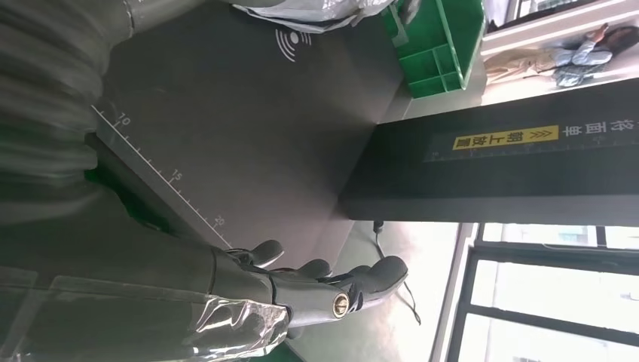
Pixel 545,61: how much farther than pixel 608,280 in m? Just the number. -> 0.77
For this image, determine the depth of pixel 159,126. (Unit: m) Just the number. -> 0.22
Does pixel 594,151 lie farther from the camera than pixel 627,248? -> nope
